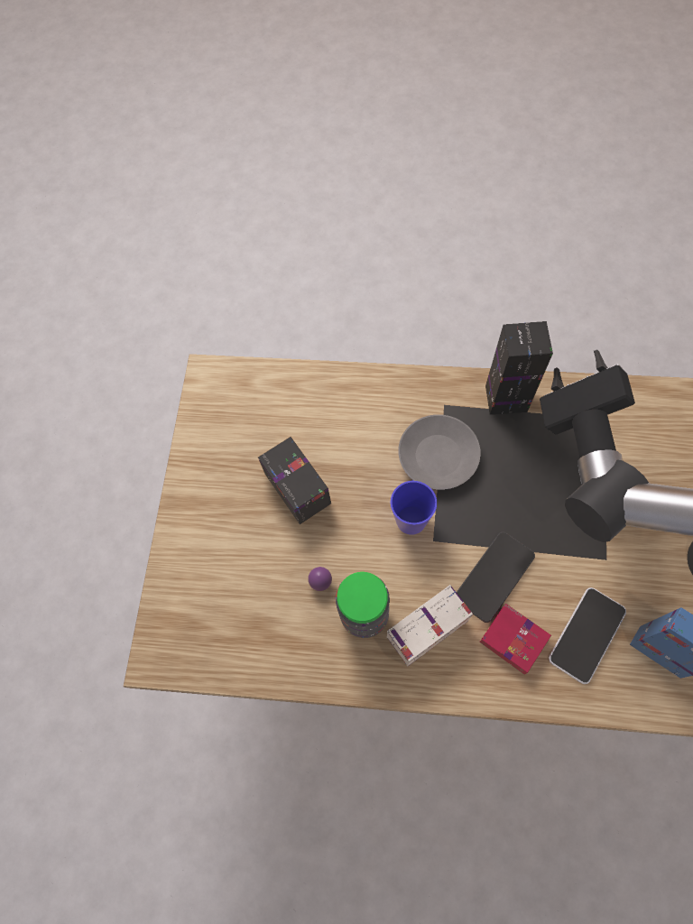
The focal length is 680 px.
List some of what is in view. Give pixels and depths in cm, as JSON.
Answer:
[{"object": "box", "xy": [518, 366], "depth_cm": 117.0}, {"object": "jar", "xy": [363, 604], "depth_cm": 105.9}]

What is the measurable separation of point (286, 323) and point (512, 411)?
1304 millimetres

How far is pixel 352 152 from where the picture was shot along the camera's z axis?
2748 mm

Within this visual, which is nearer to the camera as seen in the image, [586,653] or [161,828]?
[586,653]

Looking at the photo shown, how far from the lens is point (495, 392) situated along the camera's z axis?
126.4cm

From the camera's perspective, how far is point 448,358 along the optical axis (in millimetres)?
2358

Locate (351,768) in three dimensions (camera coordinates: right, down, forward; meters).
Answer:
(0.014, 0.845, 1.875)

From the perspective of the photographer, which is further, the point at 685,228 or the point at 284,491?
the point at 685,228

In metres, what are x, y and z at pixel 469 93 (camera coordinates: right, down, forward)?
(0.515, -1.542, 2.842)

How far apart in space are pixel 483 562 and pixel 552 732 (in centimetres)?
93.6

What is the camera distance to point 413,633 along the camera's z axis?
111.2 cm

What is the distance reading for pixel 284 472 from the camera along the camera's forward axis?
122.0cm

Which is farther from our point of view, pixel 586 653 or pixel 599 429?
pixel 586 653

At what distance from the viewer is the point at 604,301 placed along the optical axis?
7.929 feet

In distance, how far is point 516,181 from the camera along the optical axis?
2.647m

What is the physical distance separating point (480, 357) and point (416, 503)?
4.032 ft

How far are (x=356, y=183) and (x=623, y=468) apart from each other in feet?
6.682

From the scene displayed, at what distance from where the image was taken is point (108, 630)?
2.054m
